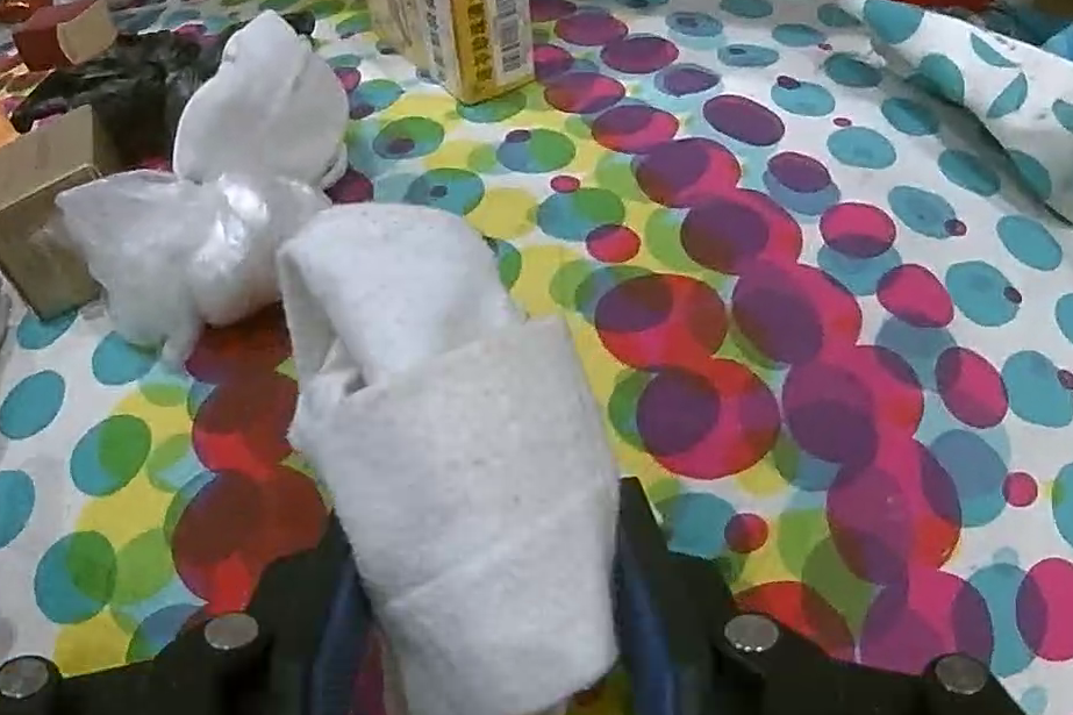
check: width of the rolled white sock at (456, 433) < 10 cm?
yes
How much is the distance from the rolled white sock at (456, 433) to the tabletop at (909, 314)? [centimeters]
13.3
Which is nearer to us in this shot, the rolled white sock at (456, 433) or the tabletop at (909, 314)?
rolled white sock
